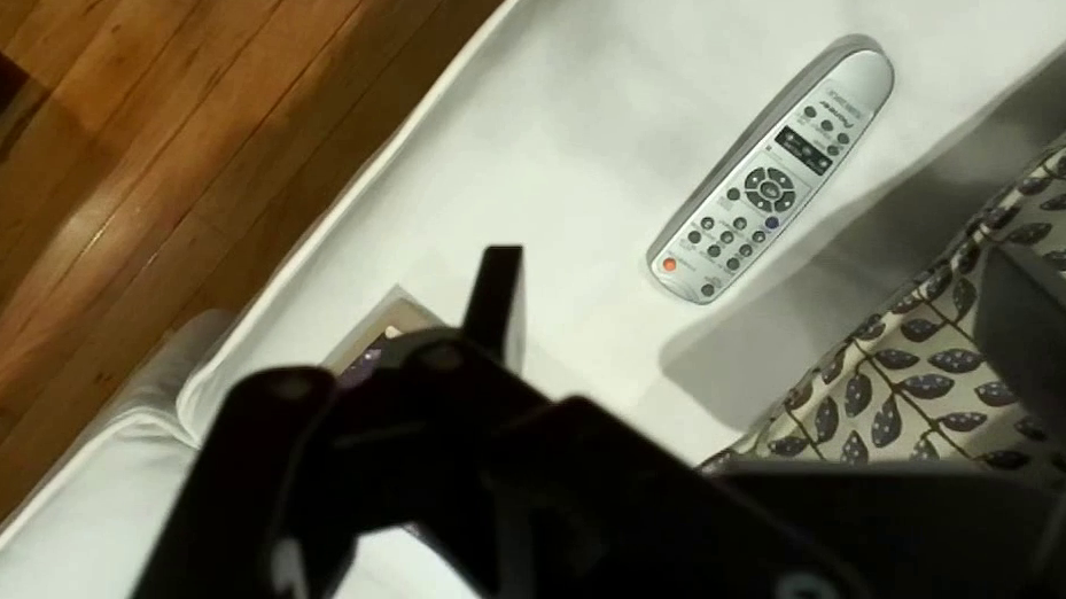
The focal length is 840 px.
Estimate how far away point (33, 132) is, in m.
0.958
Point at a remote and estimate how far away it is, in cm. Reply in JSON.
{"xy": [779, 164], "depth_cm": 43.9}
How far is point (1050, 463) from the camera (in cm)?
35.9
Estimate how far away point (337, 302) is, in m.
0.479
